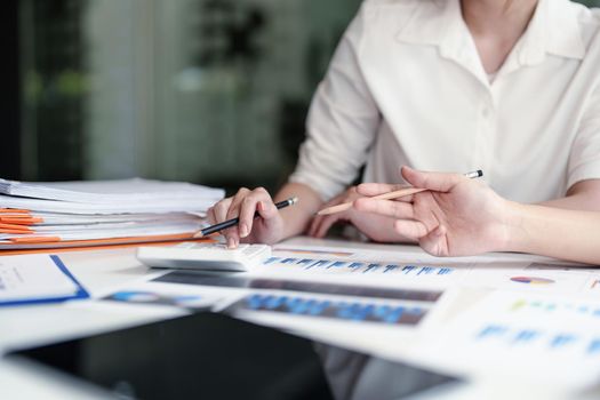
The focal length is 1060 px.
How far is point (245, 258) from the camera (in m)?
1.150
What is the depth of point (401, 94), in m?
1.647
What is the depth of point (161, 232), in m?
1.409
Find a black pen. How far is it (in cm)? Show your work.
Location: (238, 220)
Opposite edges: (194, 236), (297, 199)
Apparent span = √((297 - 194)² + (236 - 199)²) = 109 px
Actual span ≈ 13.0 cm
Distance from the camera = focal length × actual span / apparent span = 1060 × 13.0 / 109 = 126.4 cm
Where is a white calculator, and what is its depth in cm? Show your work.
Location: (204, 256)
Opposite edges: (137, 256), (270, 255)
Apparent span = √((270 - 137)² + (256 - 255)²) = 133 px
Actual span ≈ 14.4 cm
Distance from the camera = focal length × actual span / apparent span = 1060 × 14.4 / 133 = 114.8 cm
